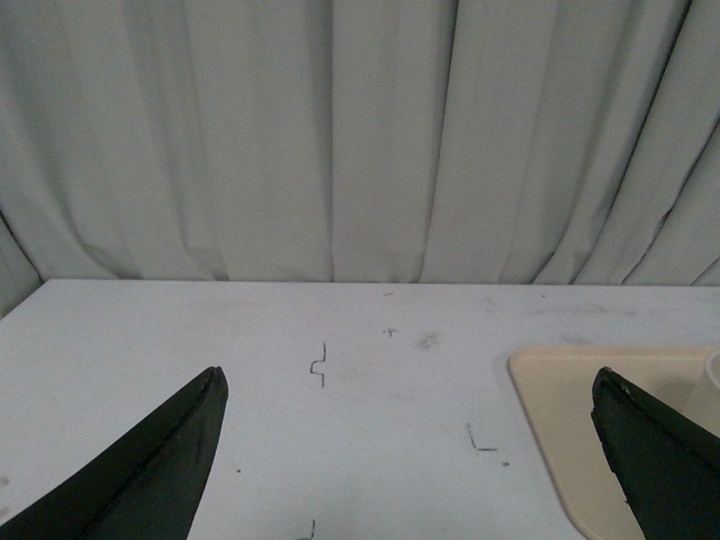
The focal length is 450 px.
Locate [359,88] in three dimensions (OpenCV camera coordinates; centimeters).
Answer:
(0.0, -19.4, 46.2)

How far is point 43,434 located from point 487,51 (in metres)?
0.554

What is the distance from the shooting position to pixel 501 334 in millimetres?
540

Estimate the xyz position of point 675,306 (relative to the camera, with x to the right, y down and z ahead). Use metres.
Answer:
(0.424, 0.040, 0.597)

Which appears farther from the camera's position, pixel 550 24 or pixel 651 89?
pixel 651 89

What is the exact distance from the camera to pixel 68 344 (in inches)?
20.29

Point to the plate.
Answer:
[563, 394]

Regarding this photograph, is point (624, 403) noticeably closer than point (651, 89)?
Yes

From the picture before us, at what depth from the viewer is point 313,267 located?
2.013 feet

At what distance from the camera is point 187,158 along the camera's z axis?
51.8cm

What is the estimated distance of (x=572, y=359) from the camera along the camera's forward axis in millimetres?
498

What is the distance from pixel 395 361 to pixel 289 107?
11.74 inches

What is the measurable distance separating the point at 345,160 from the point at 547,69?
9.17 inches

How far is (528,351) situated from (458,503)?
0.211 meters

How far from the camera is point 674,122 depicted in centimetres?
48.9

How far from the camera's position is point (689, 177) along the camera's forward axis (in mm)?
539

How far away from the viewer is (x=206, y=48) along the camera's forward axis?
17.34 inches

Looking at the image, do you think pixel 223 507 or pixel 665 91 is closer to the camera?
pixel 223 507
